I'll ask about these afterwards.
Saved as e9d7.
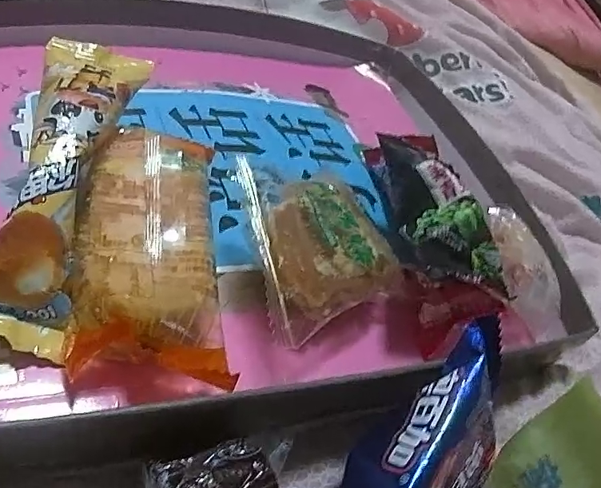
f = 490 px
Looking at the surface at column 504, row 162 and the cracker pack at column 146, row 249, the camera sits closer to the cracker pack at column 146, row 249.
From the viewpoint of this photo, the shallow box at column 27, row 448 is 3.6 in away.
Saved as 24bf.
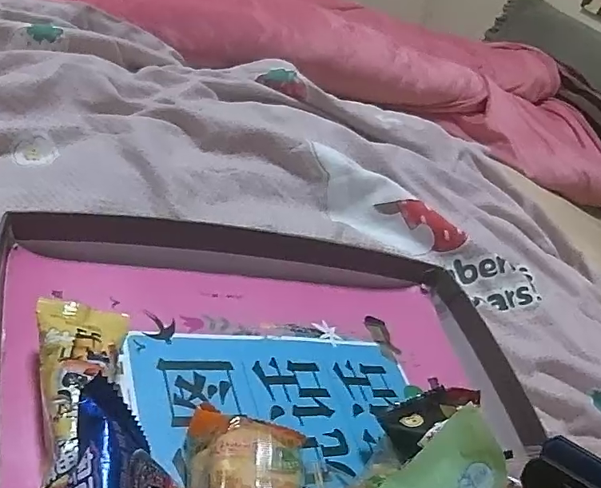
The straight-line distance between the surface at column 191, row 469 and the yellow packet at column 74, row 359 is 2.4 in.
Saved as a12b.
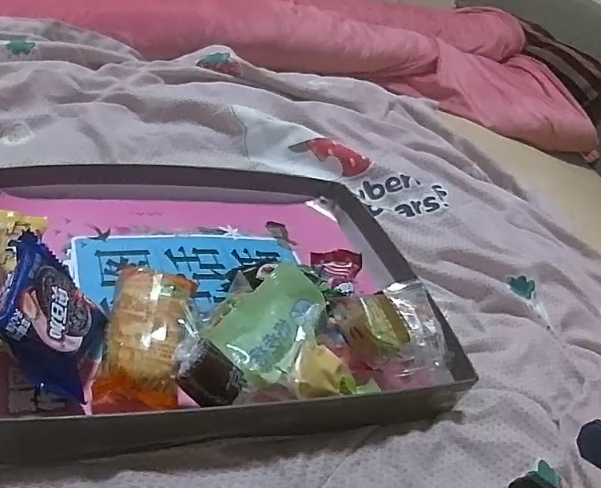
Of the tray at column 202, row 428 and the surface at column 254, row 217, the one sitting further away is the surface at column 254, row 217.
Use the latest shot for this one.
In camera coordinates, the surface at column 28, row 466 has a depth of 7.2 in.
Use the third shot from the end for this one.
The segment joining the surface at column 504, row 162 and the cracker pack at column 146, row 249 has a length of 11.6 in.
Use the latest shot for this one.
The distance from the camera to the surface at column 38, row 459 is 7.3 in.
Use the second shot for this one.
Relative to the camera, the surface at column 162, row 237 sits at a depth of 10.4 in.
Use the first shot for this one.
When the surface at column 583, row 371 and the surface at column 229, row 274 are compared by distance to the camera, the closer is the surface at column 229, row 274.
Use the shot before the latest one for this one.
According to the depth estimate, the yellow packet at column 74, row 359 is 6.5 in from the camera.
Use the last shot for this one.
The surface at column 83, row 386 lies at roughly 8.5 in from the camera.
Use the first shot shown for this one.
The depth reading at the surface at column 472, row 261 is 7.0 in.
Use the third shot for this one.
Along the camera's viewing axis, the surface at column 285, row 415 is 9.3 in out.
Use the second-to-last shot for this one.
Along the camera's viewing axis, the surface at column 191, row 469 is 6.7 in out.
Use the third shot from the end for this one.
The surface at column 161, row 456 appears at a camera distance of 4.7 in.
